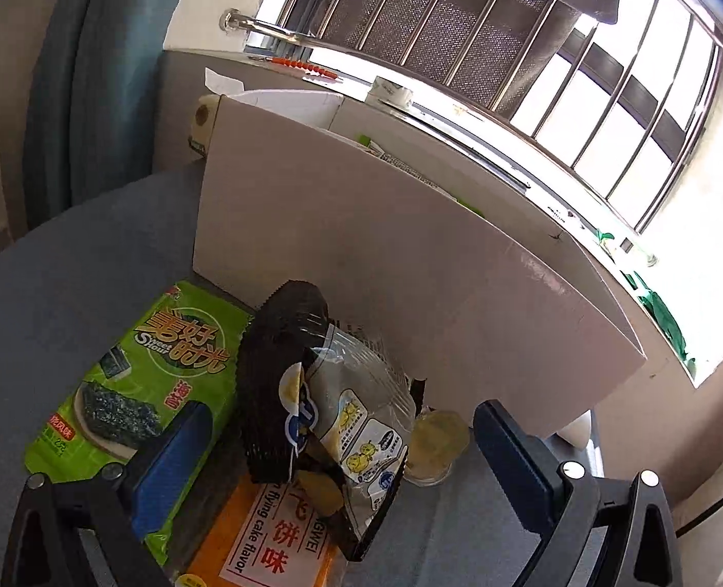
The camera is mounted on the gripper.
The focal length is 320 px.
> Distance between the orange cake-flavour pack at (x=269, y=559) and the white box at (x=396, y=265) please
5.5 inches.
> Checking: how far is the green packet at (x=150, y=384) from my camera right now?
4.6 inches.
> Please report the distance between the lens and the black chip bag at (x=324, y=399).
3.7 inches.
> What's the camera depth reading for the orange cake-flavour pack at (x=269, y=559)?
3.4 inches.
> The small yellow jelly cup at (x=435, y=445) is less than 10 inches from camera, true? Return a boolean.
True
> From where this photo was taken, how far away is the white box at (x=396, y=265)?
5.8 inches.
